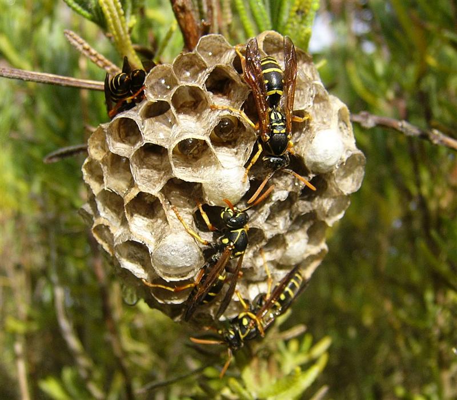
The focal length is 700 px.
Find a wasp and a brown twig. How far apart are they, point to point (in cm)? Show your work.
Wasp: pixel (271, 108), depth ≈ 9.3 cm
Brown twig: pixel (91, 52), depth ≈ 9.6 cm
Offset in the image plane ≈ 2.6 cm
Depth offset = 9.6 - 9.3 = 0.3 cm
Straight-line distance = √(offset in the image plane² + depth offset²) = √(2.6² + 0.3²) = 2.6 cm
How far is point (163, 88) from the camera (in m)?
0.093
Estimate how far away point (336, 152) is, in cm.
9.3
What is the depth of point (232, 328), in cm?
9.9
